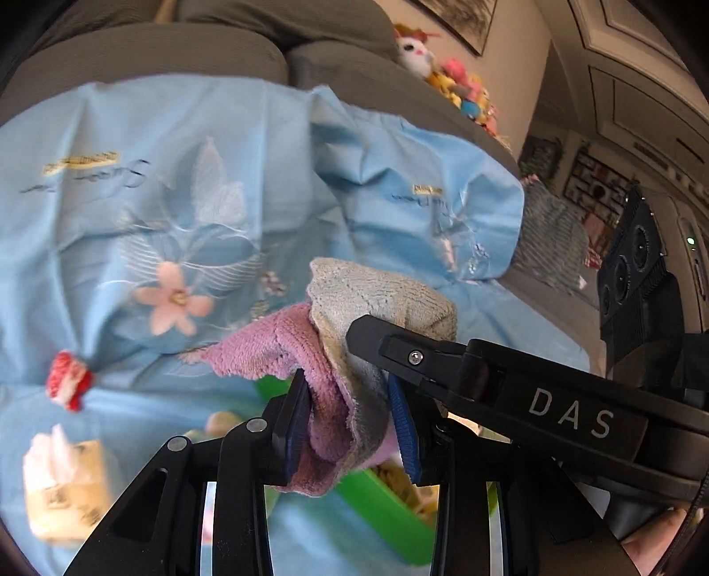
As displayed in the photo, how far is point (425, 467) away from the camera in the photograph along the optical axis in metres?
0.063

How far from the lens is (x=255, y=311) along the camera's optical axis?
351 mm

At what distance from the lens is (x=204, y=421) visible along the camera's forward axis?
23.3cm

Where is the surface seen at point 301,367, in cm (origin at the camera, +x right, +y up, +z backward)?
(-1.9, -2.5, -10.2)

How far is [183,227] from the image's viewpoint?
23.6cm

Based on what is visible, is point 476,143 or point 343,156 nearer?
point 343,156

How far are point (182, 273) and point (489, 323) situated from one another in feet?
1.776

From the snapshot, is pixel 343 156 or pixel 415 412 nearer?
pixel 415 412

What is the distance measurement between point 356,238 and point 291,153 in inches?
7.86

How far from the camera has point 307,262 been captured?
0.395 m

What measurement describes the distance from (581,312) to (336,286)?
1173mm

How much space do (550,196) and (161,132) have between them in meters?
1.448

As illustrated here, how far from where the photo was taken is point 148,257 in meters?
0.216

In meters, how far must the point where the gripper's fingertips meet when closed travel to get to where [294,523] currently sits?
0.170

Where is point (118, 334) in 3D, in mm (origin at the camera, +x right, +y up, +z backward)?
(-257, -34, -219)

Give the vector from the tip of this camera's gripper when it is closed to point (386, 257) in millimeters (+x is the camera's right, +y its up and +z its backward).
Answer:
(65, 120, -366)

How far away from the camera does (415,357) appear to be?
77 mm

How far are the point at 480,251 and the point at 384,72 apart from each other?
1.678 feet

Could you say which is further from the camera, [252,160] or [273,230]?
[273,230]

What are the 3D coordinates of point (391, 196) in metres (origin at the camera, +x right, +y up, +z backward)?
(0.066, 0.176, -0.424)

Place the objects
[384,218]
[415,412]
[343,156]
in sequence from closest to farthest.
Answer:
[415,412]
[343,156]
[384,218]

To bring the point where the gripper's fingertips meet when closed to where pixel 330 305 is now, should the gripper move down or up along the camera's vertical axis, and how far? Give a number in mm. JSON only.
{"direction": "up", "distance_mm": 34}

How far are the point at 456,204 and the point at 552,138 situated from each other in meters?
4.175

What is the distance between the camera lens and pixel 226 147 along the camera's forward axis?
0.238m

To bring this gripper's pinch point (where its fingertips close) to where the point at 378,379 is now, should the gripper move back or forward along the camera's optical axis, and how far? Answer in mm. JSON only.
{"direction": "back", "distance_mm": 28}

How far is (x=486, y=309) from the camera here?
565mm

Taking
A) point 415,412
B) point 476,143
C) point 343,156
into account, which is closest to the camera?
point 415,412
